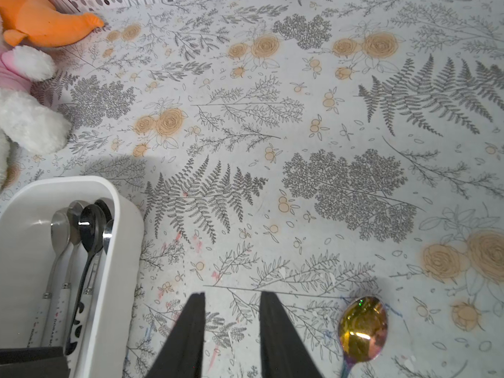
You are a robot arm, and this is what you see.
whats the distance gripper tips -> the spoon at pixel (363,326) Distance is 160 mm.
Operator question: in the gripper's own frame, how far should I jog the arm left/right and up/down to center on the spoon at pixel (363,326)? It's 104 mm right and 106 mm down.
